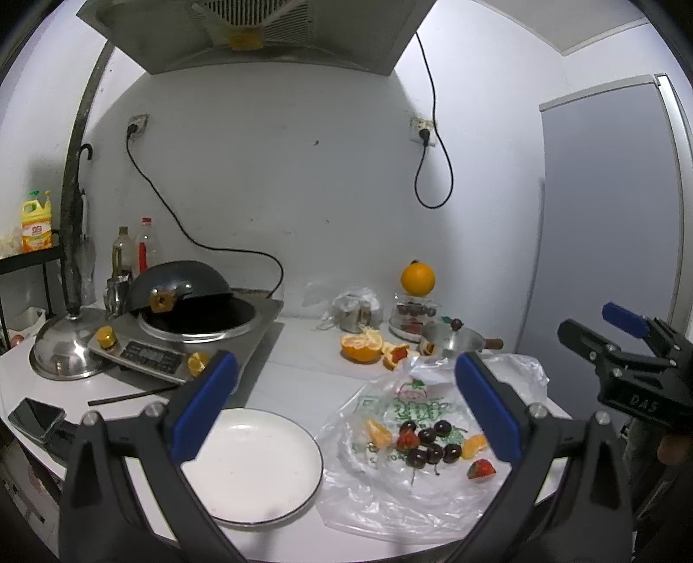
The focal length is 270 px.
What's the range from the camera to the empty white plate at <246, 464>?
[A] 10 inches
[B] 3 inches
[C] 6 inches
[A] 10 inches
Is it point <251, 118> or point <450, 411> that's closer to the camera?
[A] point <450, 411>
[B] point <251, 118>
[A] point <450, 411>
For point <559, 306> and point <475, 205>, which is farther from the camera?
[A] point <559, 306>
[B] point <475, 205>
[B] point <475, 205>
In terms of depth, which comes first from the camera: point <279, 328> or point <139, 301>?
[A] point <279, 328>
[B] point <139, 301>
[B] point <139, 301>
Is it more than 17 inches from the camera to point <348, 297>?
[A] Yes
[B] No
[A] Yes
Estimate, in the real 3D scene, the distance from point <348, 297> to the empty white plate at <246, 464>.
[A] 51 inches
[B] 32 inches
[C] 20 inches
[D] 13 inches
[C] 20 inches
